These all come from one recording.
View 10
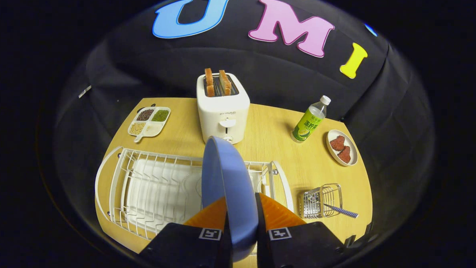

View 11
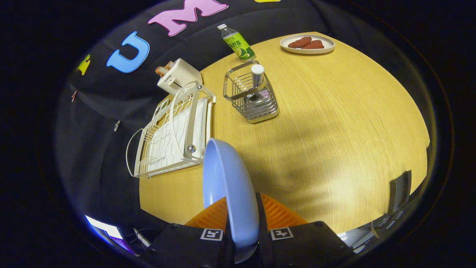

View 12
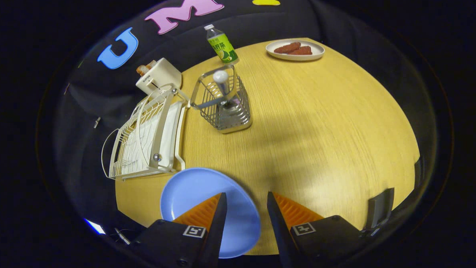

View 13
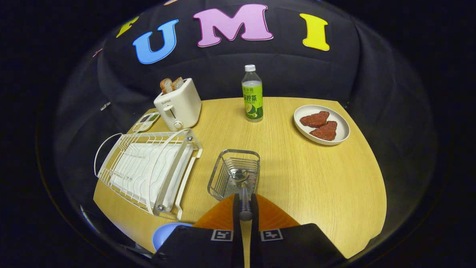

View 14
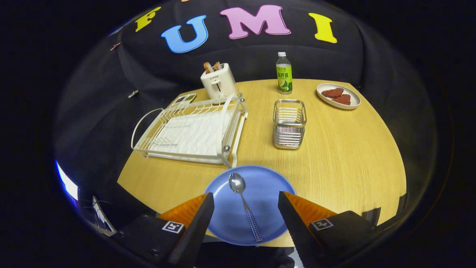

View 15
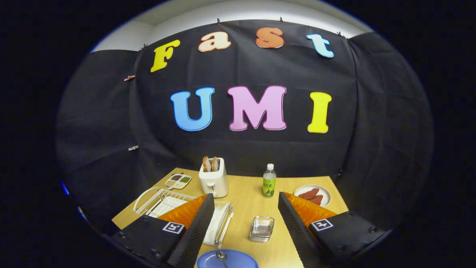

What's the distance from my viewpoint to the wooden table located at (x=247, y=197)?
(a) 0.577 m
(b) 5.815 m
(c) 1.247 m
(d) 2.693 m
(a) 0.577 m
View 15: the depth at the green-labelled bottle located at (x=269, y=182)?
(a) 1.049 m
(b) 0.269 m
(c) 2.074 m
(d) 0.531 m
(d) 0.531 m
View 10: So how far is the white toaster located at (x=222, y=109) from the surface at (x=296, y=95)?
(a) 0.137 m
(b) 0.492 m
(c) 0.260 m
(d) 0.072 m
(b) 0.492 m
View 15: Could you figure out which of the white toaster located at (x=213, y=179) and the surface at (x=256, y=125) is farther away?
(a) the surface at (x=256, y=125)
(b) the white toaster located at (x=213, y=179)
(a) the surface at (x=256, y=125)
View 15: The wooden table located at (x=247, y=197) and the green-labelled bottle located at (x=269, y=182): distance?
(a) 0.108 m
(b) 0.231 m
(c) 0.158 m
(c) 0.158 m
